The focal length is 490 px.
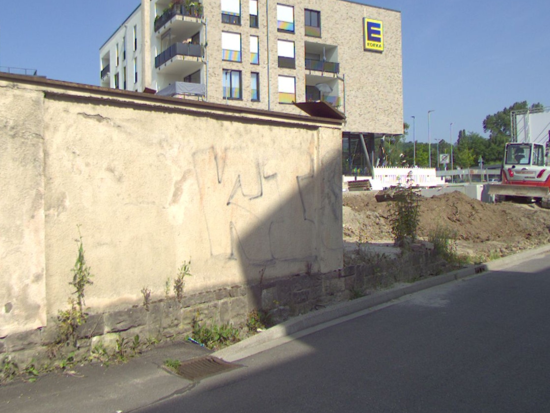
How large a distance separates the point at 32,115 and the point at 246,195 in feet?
9.14

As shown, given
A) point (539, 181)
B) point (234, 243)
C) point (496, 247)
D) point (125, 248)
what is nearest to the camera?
point (125, 248)

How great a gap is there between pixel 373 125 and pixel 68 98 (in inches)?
1851

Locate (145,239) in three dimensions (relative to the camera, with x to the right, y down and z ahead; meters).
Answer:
(-1.32, 0.33, 4.85)

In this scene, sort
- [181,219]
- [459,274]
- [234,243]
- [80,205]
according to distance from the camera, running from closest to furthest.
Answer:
[80,205] < [181,219] < [234,243] < [459,274]

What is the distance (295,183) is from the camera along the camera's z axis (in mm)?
6666

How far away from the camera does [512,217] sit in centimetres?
1721

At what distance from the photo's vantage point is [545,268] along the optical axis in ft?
35.7

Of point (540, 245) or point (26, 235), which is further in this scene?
point (540, 245)

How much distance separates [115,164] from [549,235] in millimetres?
15007

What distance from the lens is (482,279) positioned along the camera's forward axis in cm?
957

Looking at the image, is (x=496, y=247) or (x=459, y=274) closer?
(x=459, y=274)

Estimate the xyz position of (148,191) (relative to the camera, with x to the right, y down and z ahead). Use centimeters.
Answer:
(-130, -14, 487)

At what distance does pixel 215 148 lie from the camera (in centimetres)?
558

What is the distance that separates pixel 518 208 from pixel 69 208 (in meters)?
18.5

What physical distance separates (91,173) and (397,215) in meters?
6.59

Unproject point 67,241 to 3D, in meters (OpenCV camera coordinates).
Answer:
(-1.87, 0.31, 4.20)

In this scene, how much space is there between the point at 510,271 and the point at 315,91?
41.4 m

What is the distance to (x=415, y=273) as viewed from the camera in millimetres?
9061

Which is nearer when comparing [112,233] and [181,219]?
[112,233]

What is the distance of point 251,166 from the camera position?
6.05m

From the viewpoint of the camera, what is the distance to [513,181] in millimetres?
21619

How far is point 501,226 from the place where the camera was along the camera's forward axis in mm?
16133
